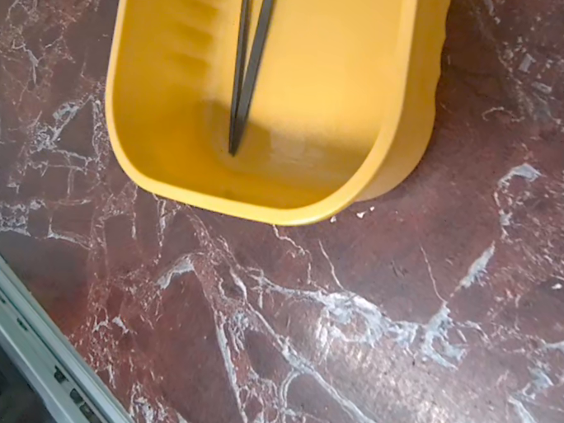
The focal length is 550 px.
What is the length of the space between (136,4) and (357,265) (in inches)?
6.66

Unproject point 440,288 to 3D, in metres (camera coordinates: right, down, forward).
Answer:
(0.069, 0.029, 0.249)

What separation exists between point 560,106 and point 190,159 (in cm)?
18.4

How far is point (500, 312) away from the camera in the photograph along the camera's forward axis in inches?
9.23

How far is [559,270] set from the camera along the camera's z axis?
0.723 ft

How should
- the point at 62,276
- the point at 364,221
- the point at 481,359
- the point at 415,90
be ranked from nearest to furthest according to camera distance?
the point at 415,90 < the point at 481,359 < the point at 364,221 < the point at 62,276

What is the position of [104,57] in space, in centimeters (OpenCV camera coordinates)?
(-12.7, -10.5, 39.1)

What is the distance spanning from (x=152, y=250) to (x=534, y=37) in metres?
0.246

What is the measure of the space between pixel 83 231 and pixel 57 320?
60 millimetres

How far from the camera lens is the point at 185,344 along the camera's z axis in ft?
1.103

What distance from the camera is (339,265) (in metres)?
0.279

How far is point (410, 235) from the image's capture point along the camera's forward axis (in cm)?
25.7

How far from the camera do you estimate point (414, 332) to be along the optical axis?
0.840 feet

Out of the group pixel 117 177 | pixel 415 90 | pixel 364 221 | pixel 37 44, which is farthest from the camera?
pixel 37 44

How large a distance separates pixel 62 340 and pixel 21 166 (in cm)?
13.2

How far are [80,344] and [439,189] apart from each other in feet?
0.864

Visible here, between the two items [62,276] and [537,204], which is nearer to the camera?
[537,204]

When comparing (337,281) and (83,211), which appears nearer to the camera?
(337,281)

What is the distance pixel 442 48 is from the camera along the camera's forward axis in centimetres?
24.6

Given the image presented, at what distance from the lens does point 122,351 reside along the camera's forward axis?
36.8 cm

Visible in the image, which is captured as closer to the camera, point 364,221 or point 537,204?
point 537,204

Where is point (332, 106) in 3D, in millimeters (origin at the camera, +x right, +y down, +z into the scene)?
(26, -51, 276)

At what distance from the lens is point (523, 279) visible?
22.9cm
